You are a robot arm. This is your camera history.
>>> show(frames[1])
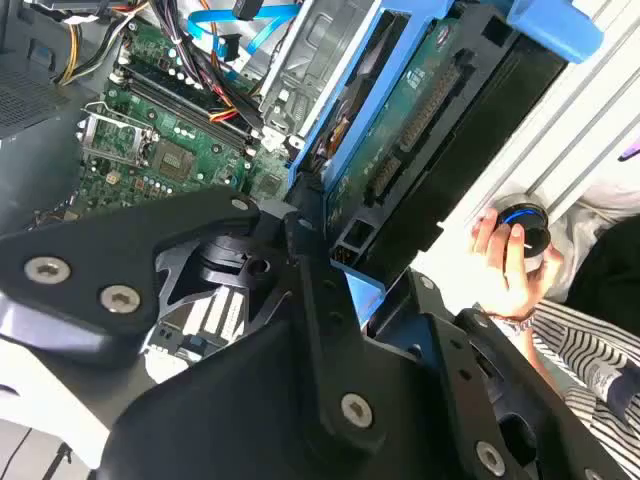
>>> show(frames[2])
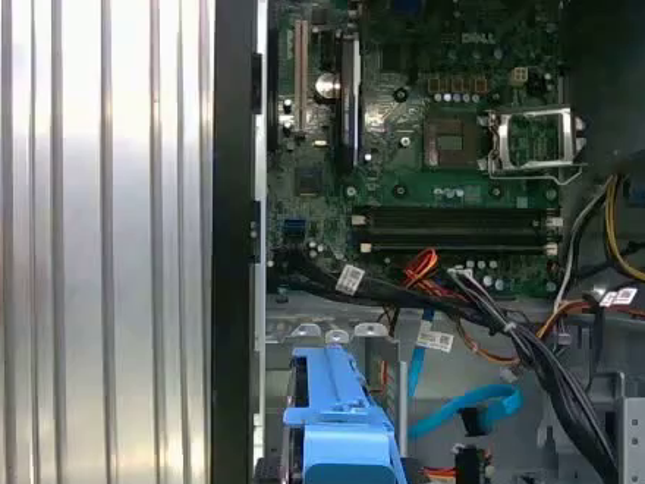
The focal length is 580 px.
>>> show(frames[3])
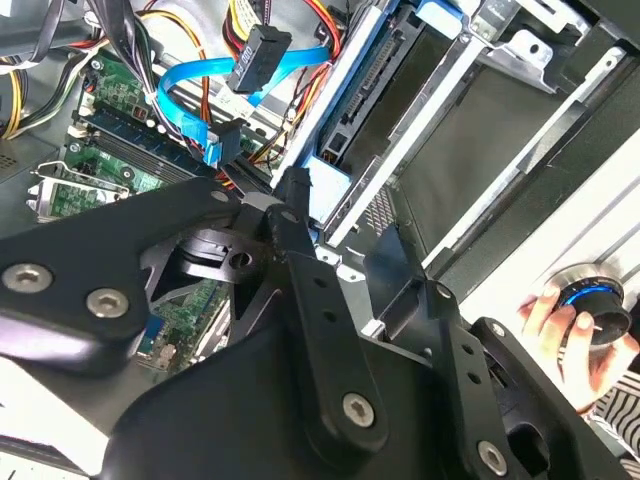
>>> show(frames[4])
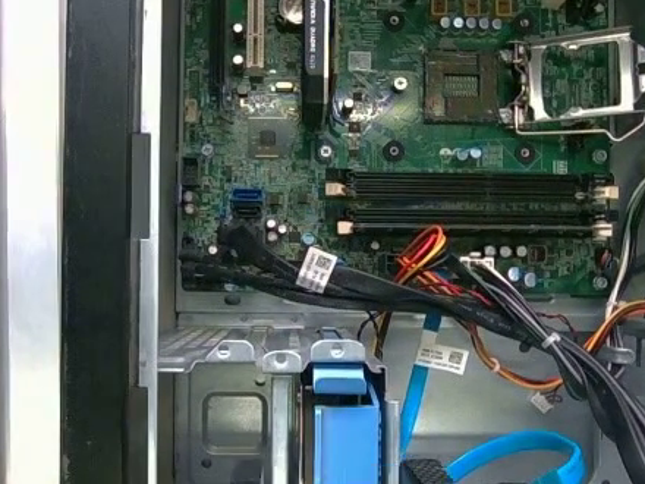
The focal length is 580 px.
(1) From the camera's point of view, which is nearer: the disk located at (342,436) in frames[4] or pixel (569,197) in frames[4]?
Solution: disk located at (342,436) in frames[4]
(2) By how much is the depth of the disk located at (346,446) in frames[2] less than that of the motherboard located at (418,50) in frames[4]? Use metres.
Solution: 0.224
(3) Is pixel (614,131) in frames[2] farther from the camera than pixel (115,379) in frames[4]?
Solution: yes
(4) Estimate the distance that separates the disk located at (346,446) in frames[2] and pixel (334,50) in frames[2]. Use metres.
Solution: 0.385
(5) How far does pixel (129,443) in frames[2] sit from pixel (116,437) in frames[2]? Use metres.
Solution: 0.012
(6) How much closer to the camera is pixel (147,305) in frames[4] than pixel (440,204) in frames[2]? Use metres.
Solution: 0.284
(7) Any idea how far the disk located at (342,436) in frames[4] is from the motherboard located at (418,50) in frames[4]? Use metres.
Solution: 0.234
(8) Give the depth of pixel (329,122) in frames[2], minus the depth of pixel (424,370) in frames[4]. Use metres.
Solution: 0.162
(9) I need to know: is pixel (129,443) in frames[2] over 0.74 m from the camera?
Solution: no
